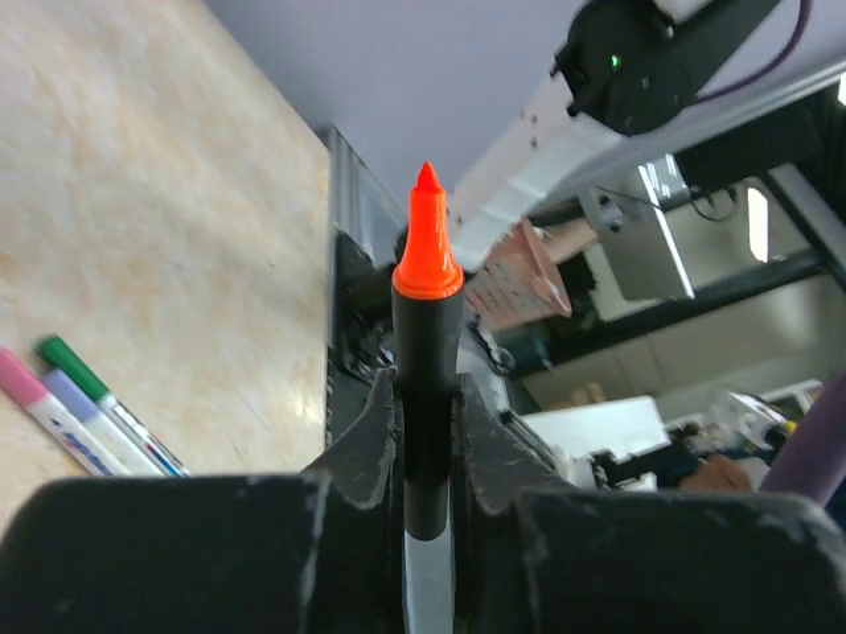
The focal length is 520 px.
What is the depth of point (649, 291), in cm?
113.1
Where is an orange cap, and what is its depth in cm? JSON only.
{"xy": [427, 274], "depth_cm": 10.6}
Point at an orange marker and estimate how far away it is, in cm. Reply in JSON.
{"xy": [427, 304], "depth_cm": 10.9}
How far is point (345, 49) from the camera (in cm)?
68.0
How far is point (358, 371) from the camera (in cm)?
55.0
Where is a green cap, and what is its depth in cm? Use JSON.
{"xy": [50, 349], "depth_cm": 26.3}
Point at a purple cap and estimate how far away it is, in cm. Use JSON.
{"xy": [57, 382], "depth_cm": 26.0}
